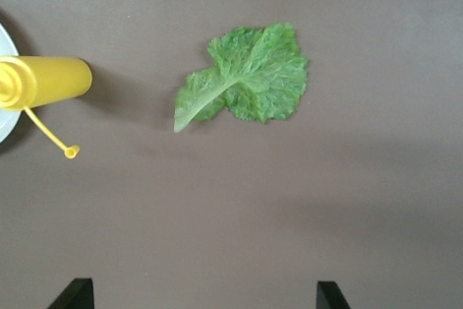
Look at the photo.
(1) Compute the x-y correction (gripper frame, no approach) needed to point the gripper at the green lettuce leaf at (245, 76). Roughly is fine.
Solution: 0.03 m to the right / 0.11 m up
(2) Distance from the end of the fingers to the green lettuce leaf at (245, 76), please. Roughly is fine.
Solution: 0.31 m
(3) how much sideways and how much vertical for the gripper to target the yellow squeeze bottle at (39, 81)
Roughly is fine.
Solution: 0.16 m to the left / 0.10 m up
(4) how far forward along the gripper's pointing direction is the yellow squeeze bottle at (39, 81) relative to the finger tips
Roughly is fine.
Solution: 0.19 m
